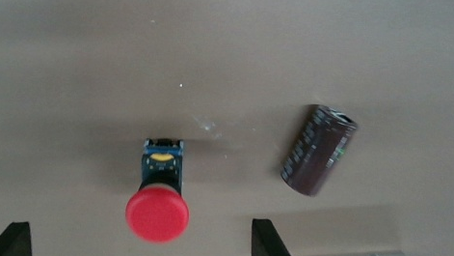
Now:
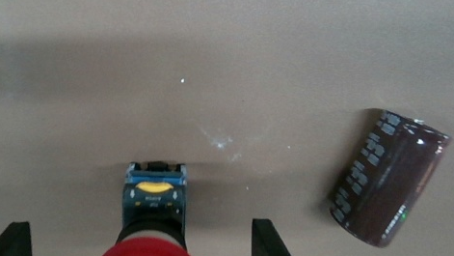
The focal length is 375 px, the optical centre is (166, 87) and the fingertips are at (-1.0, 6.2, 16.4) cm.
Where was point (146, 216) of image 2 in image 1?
[156, 176]
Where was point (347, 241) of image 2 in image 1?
[289, 193]
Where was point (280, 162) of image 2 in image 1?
[248, 139]
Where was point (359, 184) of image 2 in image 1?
[298, 155]
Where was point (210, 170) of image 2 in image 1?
[200, 144]
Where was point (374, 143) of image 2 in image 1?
[309, 128]
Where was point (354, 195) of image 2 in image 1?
[295, 163]
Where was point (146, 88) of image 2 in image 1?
[157, 90]
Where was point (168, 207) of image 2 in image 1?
[170, 170]
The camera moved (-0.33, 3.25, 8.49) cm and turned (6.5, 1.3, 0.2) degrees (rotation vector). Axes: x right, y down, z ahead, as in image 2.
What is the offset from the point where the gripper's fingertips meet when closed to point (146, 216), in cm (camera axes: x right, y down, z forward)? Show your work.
In image 1: (156, 176)
Lens distortion: small
Corrected for the turn = (156, 176) rotated by (-6.5, -1.3, -0.2) degrees = (147, 223)
Disparity in y = 223 − 216 = 7 px, too small to triangulate
Depth by eye ≈ 15.6 cm
Right of the camera = (x − centre x) × depth ÷ focal length = (146 − 166) × 15.6 ÷ 375 = -0.8 cm
Down from the camera = (y − centre y) × depth ÷ focal length = (216 − 87) × 15.6 ÷ 375 = 5.4 cm
From the fingertips = (right, down, depth) − fingertips = (-0.8, 5.4, 15.6) − (-1.0, 6.2, 16.4) = (0.2, -0.8, -0.8) cm
Between the fingers? yes
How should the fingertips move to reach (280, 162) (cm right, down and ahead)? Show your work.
In image 1: (248, 139)
Lens distortion: small
Corrected for the turn = (248, 139) rotated by (-6.5, -1.3, -0.2) degrees = (241, 183)
Disparity in x = 241 − 280 = -39 px
Pixels from centre = 241 − 166 = 75 px
Depth = (focal length × move right − pixels from centre × move ahead) ÷ disparity = (375 × (-0.33) − 75 × 8.49) ÷ (-39) = (-123.75 − 636.75) ÷ (-39) = -760.5 ÷ (-39) = 19.5 cm
Right of the camera = (x − centre x) × depth ÷ focal length = (280 − 166) × 19.5 ÷ 375 = 5.9 cm
Down from the camera = (y − centre y) × depth ÷ focal length = (162 − 87) × 19.5 ÷ 375 = 3.9 cm
From the fingertips = (right, down, depth) − fingertips = (5.9, 3.9, 19.5) − (-1.0, 6.2, 16.4) = (6.9, -2.3, 3.1) cm
Between the fingers? no
